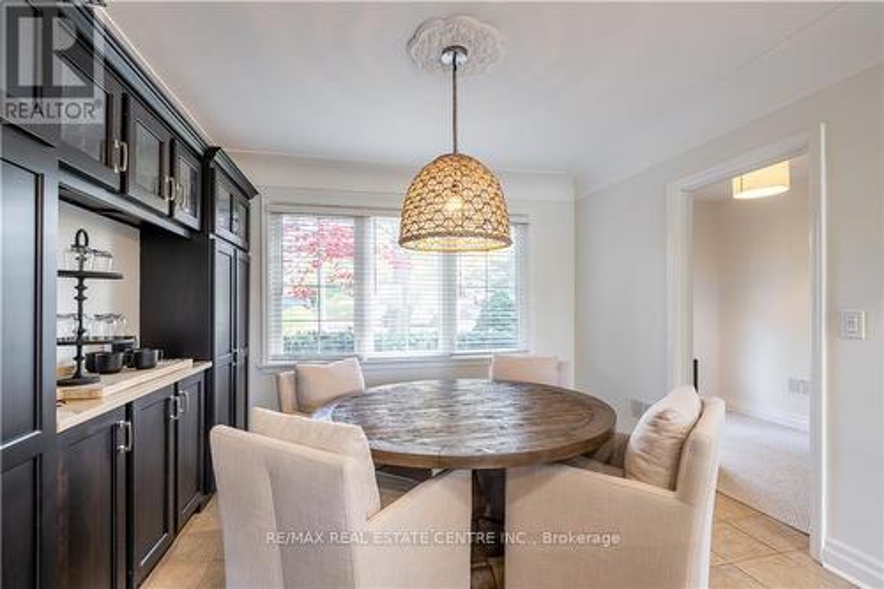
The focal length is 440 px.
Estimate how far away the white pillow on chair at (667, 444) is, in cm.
156.7
